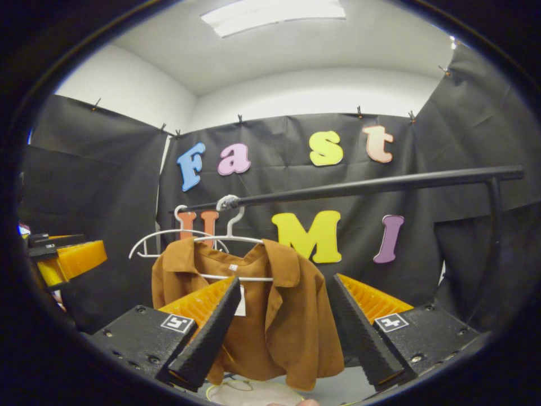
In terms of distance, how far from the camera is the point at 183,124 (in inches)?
70.76

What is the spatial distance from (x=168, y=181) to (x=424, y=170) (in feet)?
5.399

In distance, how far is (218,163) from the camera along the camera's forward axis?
106.4 centimetres

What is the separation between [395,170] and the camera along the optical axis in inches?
33.39

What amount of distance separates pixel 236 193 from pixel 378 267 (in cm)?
88.5

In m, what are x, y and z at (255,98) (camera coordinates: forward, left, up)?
(1.587, 0.179, 1.232)

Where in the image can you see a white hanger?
[230, 237]

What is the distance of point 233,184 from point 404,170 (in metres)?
1.007

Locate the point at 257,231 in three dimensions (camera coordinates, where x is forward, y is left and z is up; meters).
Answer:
(0.912, 0.066, -0.164)

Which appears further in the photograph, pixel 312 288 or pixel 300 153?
pixel 300 153

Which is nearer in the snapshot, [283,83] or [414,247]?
[414,247]

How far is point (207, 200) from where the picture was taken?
102.4cm

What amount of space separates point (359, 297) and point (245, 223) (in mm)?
856

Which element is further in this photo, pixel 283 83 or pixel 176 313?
pixel 283 83

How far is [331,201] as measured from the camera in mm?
874

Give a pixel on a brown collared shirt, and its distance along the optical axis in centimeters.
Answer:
[283,316], 28.8 centimeters

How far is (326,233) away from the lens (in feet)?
2.745

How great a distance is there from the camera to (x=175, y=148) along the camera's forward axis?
1.159 meters

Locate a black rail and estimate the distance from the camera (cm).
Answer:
(373,185), 16.8 cm

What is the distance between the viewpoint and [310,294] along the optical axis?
0.983ft
